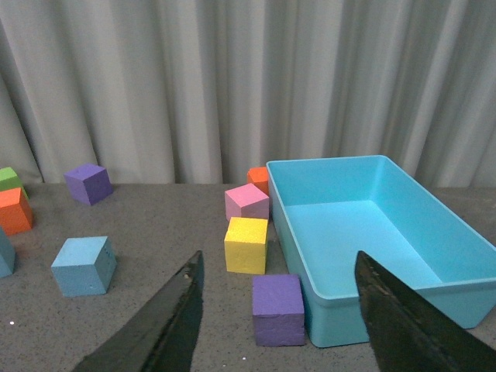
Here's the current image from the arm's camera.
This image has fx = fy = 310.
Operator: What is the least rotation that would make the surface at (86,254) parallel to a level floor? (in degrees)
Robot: 0 deg.
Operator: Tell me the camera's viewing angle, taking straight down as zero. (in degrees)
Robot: 60 deg.
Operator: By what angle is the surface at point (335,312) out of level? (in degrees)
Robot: 85 deg.
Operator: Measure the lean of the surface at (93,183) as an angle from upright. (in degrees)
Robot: 0 deg.
